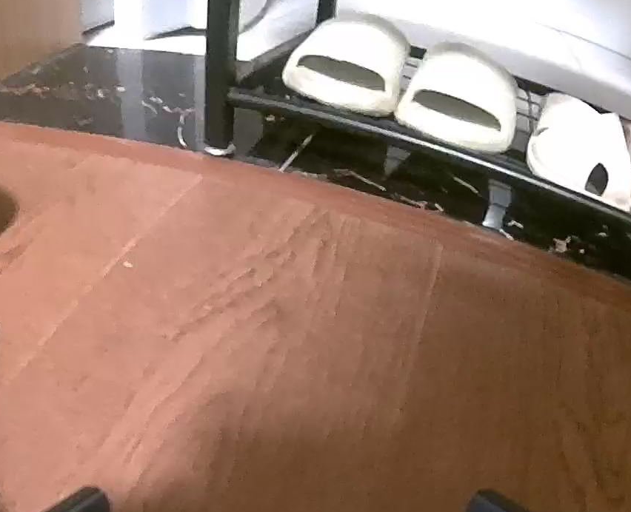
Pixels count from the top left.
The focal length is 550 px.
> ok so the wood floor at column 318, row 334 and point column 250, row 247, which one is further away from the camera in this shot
Point column 250, row 247
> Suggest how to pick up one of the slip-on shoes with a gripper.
Pinch the edge of its strap gently and lift it clear of the rack's front rail.
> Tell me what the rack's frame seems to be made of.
Black-coated metal, by the look of it
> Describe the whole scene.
A reddish-brown floor with a wood-grain look fills most of the view, meeting a glossy black patterned surface near the top. A black rack stands there holding pale, cream-colored footwear. Two dark gripper tips show at the bottom edge.
